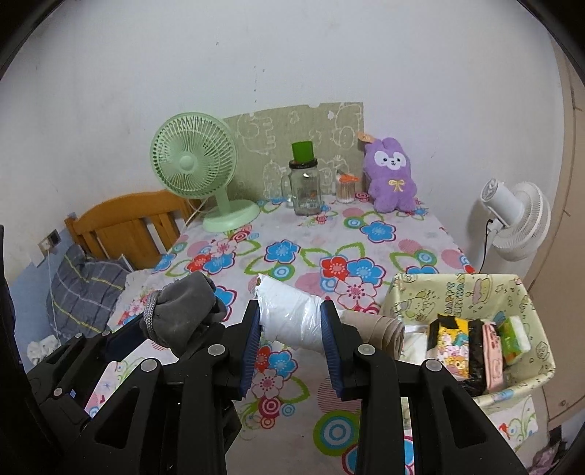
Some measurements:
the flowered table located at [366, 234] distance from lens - 48.3 centimeters.
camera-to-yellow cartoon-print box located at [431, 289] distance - 22.4 centimeters.
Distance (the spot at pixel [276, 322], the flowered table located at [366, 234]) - 41.3 centimeters.
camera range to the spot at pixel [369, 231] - 48.9 centimeters.
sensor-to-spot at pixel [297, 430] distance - 19.3 centimeters.
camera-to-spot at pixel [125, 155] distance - 63.5 centimeters.
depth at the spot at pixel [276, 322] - 11.7 centimeters.
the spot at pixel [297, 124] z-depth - 57.9 centimeters.
